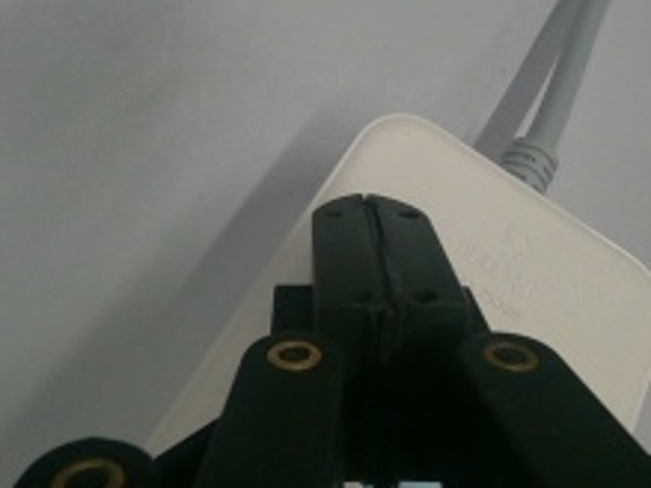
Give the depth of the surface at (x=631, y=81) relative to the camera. Somewhere near 18 cm.
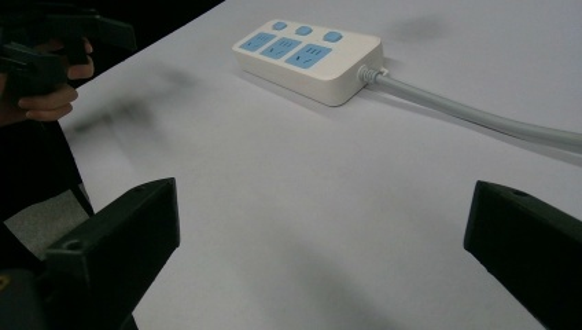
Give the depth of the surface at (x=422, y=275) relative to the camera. Somewhere near 15 cm.
